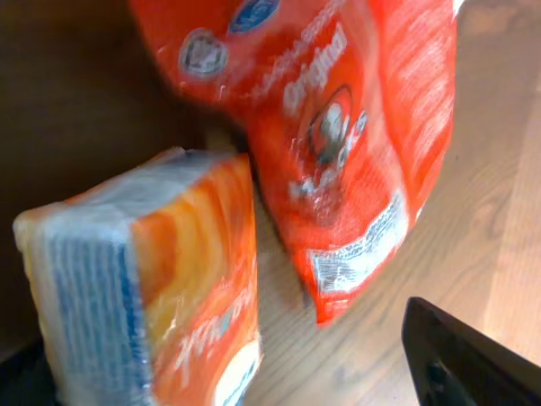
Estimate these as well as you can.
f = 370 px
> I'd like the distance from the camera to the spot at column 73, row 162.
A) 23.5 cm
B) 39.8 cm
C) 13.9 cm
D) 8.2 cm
D
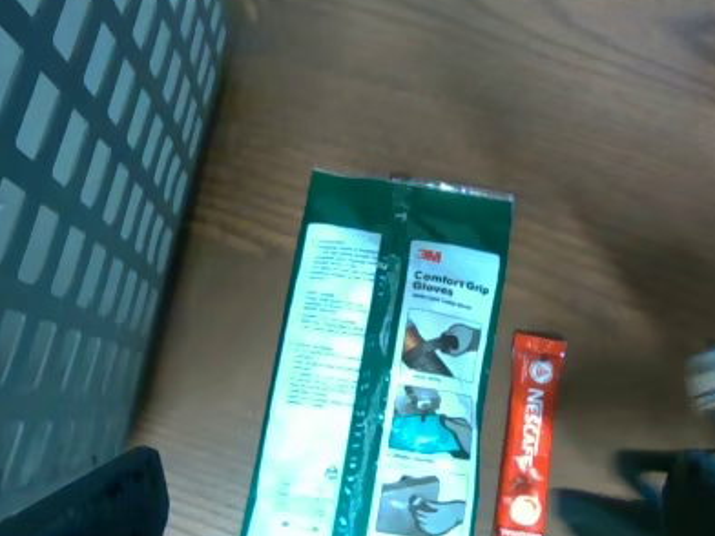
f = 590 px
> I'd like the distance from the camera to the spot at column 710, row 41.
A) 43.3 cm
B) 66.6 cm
A
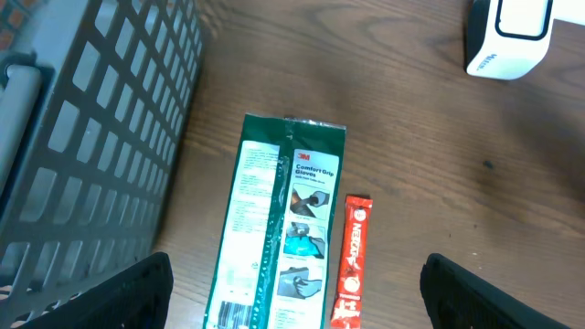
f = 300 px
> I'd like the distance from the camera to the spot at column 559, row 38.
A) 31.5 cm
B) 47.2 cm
B
